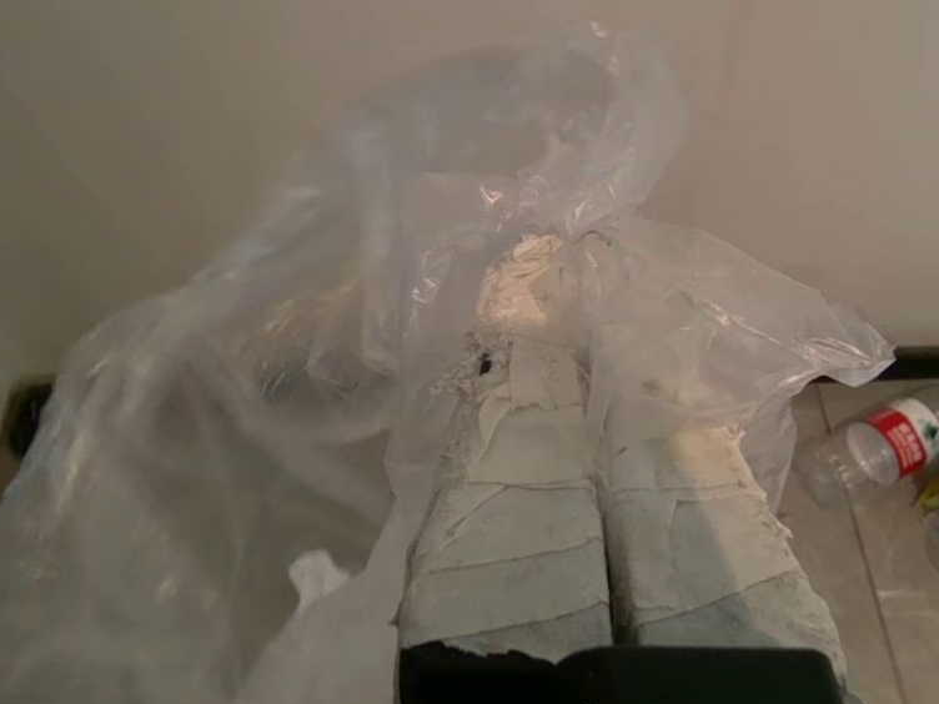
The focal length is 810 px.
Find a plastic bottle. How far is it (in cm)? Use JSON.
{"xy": [884, 444], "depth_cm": 72.8}
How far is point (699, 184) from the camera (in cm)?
61.8
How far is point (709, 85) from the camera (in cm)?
54.3
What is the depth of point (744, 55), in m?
0.526
